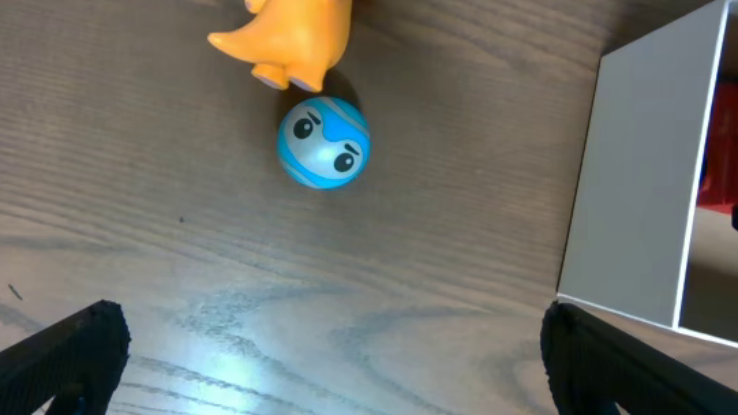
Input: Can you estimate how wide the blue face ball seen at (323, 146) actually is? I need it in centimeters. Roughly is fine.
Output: roughly 5 centimetres
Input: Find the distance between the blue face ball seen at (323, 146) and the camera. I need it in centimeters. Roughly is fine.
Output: roughly 26 centimetres
